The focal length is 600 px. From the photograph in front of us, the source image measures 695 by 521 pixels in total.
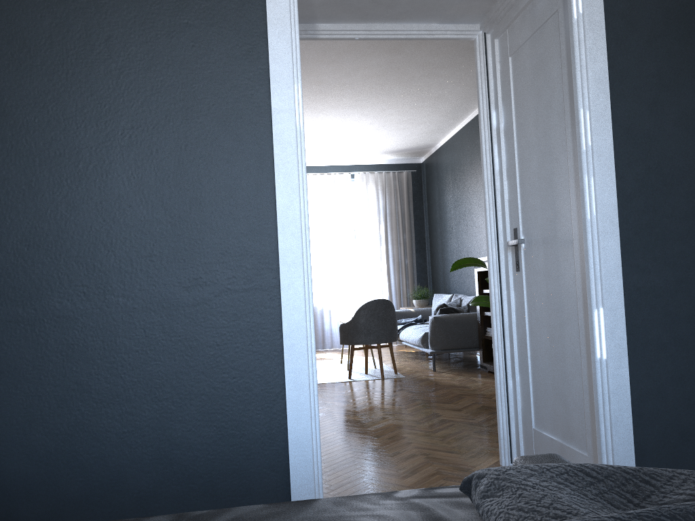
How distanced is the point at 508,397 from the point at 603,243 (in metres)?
1.16

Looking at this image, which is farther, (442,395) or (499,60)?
(442,395)

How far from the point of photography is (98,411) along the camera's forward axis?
187cm

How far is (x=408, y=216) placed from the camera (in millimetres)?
9670

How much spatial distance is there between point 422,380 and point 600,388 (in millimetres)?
3806

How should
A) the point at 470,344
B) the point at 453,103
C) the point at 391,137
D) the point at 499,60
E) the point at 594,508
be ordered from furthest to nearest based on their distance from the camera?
the point at 391,137 → the point at 453,103 → the point at 470,344 → the point at 499,60 → the point at 594,508

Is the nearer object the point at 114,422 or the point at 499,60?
the point at 114,422

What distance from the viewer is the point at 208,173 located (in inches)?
76.6

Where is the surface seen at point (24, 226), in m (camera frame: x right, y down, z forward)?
(-1.00, -0.14, 1.87)

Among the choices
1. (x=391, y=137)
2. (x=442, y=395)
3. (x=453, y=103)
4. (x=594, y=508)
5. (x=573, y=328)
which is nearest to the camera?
(x=594, y=508)

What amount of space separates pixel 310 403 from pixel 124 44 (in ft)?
4.26

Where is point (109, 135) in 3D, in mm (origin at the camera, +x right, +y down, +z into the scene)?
(-756, -428, 1912)

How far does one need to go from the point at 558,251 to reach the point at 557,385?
0.57 metres

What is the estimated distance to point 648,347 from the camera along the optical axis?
6.93ft

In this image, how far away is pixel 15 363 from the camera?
1848 millimetres

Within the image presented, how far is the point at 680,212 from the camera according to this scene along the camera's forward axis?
7.05 ft

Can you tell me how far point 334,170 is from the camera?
32.0ft

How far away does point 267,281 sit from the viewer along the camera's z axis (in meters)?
1.96

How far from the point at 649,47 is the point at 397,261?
7.48m

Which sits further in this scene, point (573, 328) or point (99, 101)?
point (573, 328)

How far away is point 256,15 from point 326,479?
2.11 metres

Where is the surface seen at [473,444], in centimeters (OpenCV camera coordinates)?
(72, 100, 343)

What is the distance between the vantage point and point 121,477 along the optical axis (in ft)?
6.15
